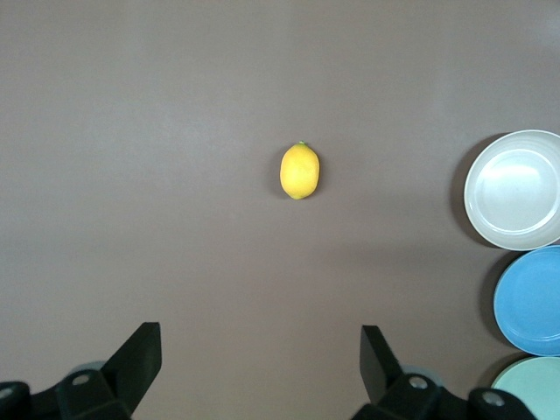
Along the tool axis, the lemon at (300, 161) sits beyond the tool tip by 376 millimetres.
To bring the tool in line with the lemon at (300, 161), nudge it right.
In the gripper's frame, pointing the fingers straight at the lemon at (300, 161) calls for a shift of 37 millimetres to the right and 111 millimetres up.
